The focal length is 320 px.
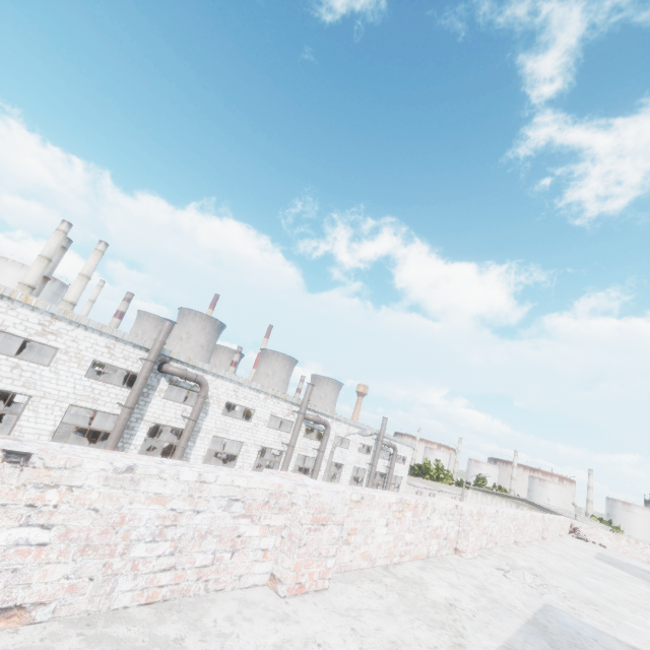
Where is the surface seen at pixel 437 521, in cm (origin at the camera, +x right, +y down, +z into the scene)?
(180, 315, 521)

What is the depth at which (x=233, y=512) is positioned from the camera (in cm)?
250

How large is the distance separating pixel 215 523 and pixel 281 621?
2.71 feet

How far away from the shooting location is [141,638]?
1787mm

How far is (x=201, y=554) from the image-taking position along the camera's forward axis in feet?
7.59

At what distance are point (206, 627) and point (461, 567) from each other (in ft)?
15.1

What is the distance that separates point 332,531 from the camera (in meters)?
3.04

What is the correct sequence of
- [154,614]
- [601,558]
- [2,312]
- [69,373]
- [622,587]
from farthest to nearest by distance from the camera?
[69,373]
[2,312]
[601,558]
[622,587]
[154,614]

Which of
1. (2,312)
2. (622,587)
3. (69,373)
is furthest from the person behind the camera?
(69,373)

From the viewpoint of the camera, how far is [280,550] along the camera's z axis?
9.18 feet

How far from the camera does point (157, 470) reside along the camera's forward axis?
6.87ft

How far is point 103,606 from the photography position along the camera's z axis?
74.0 inches

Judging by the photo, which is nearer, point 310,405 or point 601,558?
point 601,558

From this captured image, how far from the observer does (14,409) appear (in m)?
44.2

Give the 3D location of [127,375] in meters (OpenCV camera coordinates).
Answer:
(-21.63, 5.51, 35.59)

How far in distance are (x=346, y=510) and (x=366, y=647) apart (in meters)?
1.00

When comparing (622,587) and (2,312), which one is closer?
(622,587)

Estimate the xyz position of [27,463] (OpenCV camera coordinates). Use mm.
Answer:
(-1498, 699, 1639)

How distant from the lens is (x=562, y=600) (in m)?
4.98

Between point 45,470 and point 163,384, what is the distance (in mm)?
21287

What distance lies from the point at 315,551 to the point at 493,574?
13.7 feet

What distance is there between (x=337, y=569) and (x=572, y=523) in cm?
2154
